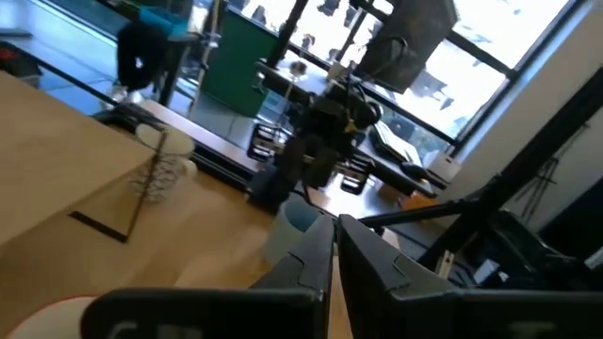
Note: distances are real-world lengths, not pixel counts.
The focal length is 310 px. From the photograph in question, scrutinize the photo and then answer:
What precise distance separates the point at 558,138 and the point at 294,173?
0.449 metres

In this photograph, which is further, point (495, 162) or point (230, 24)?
point (495, 162)

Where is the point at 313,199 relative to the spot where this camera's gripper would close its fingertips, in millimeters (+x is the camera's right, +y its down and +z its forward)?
(12, 45, 638)

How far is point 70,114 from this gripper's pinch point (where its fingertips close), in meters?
0.361

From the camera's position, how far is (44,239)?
365 millimetres

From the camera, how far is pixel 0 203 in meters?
0.218

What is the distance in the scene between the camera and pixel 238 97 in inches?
119.76

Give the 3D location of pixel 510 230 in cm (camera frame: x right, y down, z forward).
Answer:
(53.9, 15.0, 79.1)

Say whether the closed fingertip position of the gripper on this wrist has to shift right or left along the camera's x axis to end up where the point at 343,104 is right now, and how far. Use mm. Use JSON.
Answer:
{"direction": "right", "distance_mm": 52}

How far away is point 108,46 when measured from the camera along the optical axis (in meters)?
2.892

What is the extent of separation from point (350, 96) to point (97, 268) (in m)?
0.425

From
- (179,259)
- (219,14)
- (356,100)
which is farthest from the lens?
(219,14)

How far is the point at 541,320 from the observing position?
1.40 inches

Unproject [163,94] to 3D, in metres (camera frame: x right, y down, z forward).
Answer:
(-0.997, -0.555, 2.153)

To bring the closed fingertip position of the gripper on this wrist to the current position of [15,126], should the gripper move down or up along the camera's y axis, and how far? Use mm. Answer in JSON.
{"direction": "up", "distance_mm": 62}

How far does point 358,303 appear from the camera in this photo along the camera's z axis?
0.078 metres

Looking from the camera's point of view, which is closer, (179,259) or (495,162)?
(179,259)

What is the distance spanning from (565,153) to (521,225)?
10.460 feet

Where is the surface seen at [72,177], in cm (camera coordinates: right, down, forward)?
(-20.5, 0.4, 26.7)

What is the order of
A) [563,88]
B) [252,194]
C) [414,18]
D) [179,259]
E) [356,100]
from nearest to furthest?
[179,259], [356,100], [252,194], [414,18], [563,88]

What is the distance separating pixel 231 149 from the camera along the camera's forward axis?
749 mm

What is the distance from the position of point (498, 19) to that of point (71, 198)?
141.38 inches

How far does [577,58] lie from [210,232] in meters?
3.566

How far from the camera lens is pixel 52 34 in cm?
252.2

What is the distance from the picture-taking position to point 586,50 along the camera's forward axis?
8.712 ft

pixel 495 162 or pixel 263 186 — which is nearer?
pixel 263 186

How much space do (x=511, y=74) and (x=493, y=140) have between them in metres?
0.675
